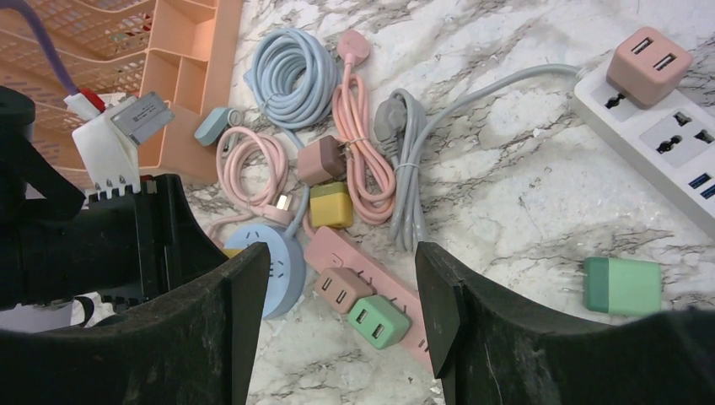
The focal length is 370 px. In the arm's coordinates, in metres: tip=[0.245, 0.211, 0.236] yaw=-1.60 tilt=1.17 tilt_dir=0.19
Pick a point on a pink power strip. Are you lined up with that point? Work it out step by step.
Pink power strip: at (334, 251)
Spot straight below the gripper: (460, 274)
Offset right in the picture ≈ -0.118 m
Offset up in the picture ≈ 0.026 m
Picture right, in the arm's axes = (cos(yaw), sin(yaw)) = (cos(-1.60), sin(-1.60)) = (-0.029, -1.000)
Picture up, in the arm's axes = (-sin(yaw), cos(yaw)) = (1.000, -0.029)
Move = offset right · picture right + offset up · picture up = -0.118 · (-0.029, -1.000) + 0.026 · (1.000, -0.029) = (0.029, 0.117) m
Goal = tip + move = (0.245, 0.211) + (0.029, 0.117) = (0.274, 0.328) m
Length of the move = √(0.029² + 0.117²) = 0.121 m
Lined up (within 0.02 m)? 0.121 ≥ 0.02, so no
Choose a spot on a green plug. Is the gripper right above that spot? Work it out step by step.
Green plug: at (621, 280)
Spot straight below the gripper: (460, 274)
Offset right in the picture ≈ 0.122 m
Offset up in the picture ≈ -0.010 m
Picture right, in the arm's axes = (cos(yaw), sin(yaw)) = (cos(-1.60), sin(-1.60)) = (-0.029, -1.000)
Picture up, in the arm's axes = (-sin(yaw), cos(yaw)) = (1.000, -0.029)
Move = offset right · picture right + offset up · picture up = 0.122 · (-0.029, -1.000) + (-0.010) · (1.000, -0.029) = (-0.014, -0.122) m
Goal = tip + move = (0.245, 0.211) + (-0.014, -0.122) = (0.231, 0.089) m
Length of the move = √((-0.014)² + (-0.122)²) = 0.123 m
Lined up (within 0.02 m)? 0.123 ≥ 0.02, so no
